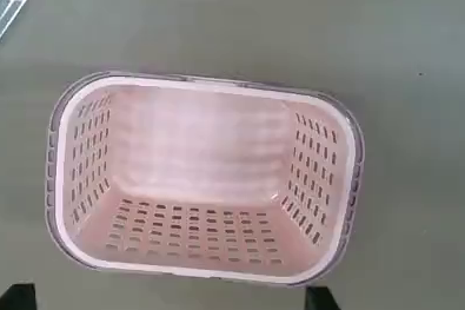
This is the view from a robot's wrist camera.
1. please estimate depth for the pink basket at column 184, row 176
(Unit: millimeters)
612 mm
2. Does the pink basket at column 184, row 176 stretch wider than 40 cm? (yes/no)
No
